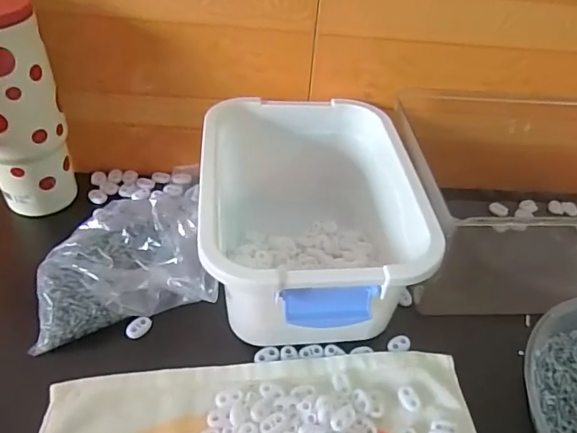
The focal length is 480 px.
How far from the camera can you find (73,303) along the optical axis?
0.418 metres

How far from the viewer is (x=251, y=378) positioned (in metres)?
0.402

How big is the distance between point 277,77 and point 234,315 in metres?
0.259

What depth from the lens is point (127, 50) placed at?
48.6 centimetres

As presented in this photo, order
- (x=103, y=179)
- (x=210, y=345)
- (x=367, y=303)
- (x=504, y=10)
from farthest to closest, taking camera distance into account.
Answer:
(x=103, y=179)
(x=504, y=10)
(x=210, y=345)
(x=367, y=303)

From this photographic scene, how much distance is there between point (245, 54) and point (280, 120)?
77 millimetres

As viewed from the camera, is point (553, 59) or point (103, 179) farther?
point (103, 179)

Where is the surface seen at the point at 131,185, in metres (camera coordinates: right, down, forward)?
(-0.186, -0.037, 0.580)

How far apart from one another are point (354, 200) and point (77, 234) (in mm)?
292

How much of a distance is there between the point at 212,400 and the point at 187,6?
1.178 feet

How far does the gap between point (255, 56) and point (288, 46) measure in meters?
0.037

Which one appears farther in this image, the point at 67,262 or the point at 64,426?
the point at 67,262

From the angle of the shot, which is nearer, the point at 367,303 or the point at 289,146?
the point at 367,303

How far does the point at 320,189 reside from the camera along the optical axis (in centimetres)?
55.8

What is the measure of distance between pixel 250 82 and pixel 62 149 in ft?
0.689

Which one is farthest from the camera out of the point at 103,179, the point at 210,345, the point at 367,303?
the point at 103,179

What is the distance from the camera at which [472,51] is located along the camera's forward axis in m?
0.496

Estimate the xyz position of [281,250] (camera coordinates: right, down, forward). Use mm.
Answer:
(-6, 35, 495)

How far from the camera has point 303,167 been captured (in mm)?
548

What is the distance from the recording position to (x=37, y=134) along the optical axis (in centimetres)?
47.3

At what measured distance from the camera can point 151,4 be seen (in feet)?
1.506

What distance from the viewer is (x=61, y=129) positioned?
0.495 metres

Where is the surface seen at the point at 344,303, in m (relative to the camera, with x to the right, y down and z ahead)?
(0.043, 0.067, 0.365)
